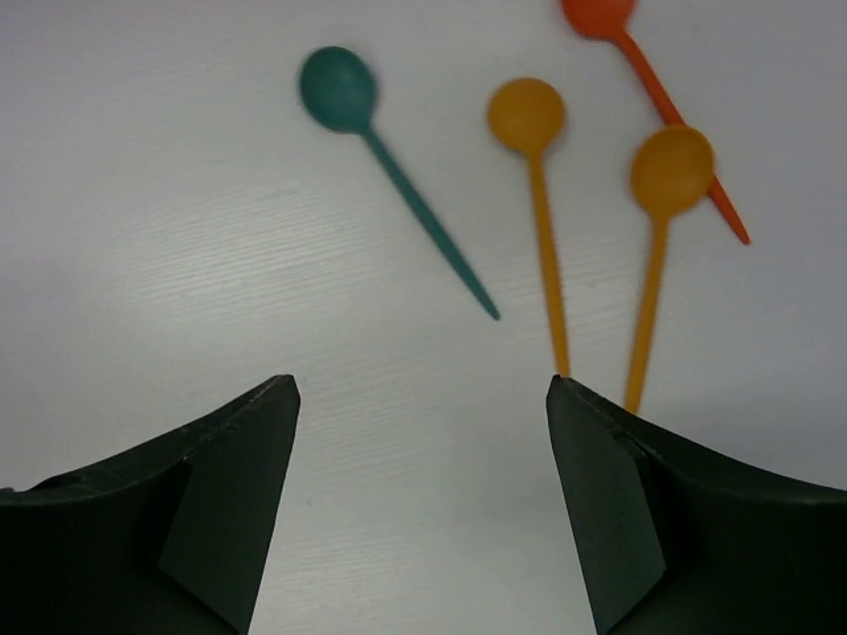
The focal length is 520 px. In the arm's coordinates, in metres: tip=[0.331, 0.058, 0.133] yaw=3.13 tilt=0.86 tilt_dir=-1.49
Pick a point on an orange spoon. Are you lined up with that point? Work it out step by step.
Orange spoon: pixel (589, 25)
Spot straight below the gripper: (449, 354)
Gap right in the image ≈ 0.075 m
Gap up in the image ≈ 0.172 m
Image right, in the arm's axes = (cos(yaw), sin(yaw)) = (cos(3.13), sin(3.13)) = (-1.000, 0.012)
Image up, in the arm's axes = (-sin(yaw), cos(yaw)) = (-0.012, -1.000)
Move = gap right * image right + gap up * image up = 0.075 * (-1.000, 0.012) + 0.172 * (-0.012, -1.000) = (-0.077, -0.171) m
Goal = tip + move = (0.331, 0.058) + (-0.077, -0.171) = (0.254, -0.113) m
Length of the move = sqrt((-0.077)^2 + (-0.171)^2) = 0.188 m
Lined up (within 0.02 m)? 0.188 >= 0.02, so no
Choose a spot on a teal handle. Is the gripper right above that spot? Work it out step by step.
Teal handle: pixel (425, 214)
Spot straight below the gripper: (449, 354)
Gap right in the image ≈ -0.012 m
Gap up in the image ≈ 0.076 m
Image right, in the arm's axes = (cos(yaw), sin(yaw)) = (cos(3.13), sin(3.13)) = (-1.000, 0.012)
Image up, in the arm's axes = (-sin(yaw), cos(yaw)) = (-0.012, -1.000)
Move = gap right * image right + gap up * image up = -0.012 * (-1.000, 0.012) + 0.076 * (-0.012, -1.000) = (0.011, -0.076) m
Goal = tip + move = (0.331, 0.058) + (0.011, -0.076) = (0.342, -0.018) m
Length of the move = sqrt(0.011^2 + (-0.076)^2) = 0.077 m
Lined up (within 0.02 m)? 0.077 >= 0.02, so no
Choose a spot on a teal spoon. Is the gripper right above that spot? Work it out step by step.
Teal spoon: pixel (336, 82)
Spot straight below the gripper: (449, 354)
Gap right in the image ≈ -0.059 m
Gap up in the image ≈ 0.146 m
Image right, in the arm's axes = (cos(yaw), sin(yaw)) = (cos(3.13), sin(3.13)) = (-1.000, 0.012)
Image up, in the arm's axes = (-sin(yaw), cos(yaw)) = (-0.012, -1.000)
Move = gap right * image right + gap up * image up = -0.059 * (-1.000, 0.012) + 0.146 * (-0.012, -1.000) = (0.057, -0.147) m
Goal = tip + move = (0.331, 0.058) + (0.057, -0.147) = (0.388, -0.089) m
Length of the move = sqrt(0.057^2 + (-0.147)^2) = 0.158 m
Lined up (within 0.02 m)? 0.158 >= 0.02, so no
